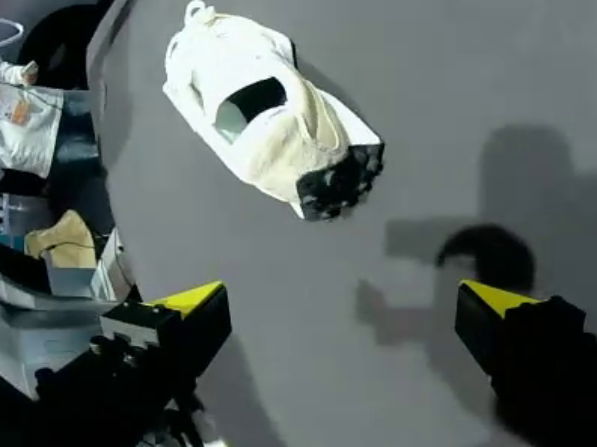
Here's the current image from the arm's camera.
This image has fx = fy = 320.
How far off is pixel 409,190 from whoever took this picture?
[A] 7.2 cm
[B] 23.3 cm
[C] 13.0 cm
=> B
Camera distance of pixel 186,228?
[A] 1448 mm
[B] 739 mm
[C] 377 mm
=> C
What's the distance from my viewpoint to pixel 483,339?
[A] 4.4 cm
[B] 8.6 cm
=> B
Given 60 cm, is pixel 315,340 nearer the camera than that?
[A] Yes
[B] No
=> A
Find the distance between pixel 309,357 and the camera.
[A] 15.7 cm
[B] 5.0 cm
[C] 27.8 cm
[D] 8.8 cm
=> C
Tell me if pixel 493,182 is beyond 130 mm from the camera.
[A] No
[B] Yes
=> B
